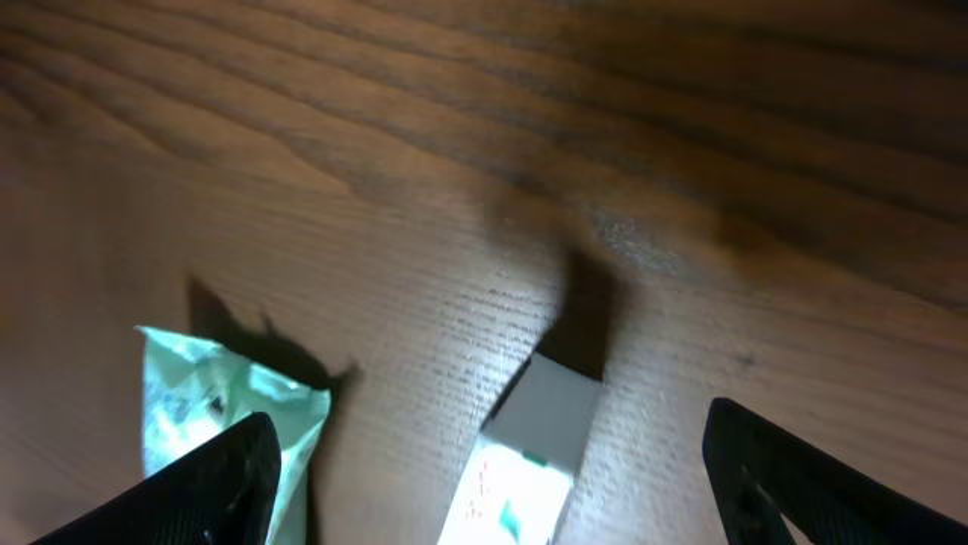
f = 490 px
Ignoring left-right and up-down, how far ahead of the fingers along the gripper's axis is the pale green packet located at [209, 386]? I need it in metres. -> The gripper's remaining advance to be level with the pale green packet located at [209, 386] is 0.070 m.
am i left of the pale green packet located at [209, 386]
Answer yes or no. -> no
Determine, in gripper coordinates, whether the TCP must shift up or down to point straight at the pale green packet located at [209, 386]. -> In the tool frame, the vertical direction toward the pale green packet located at [209, 386] is down.
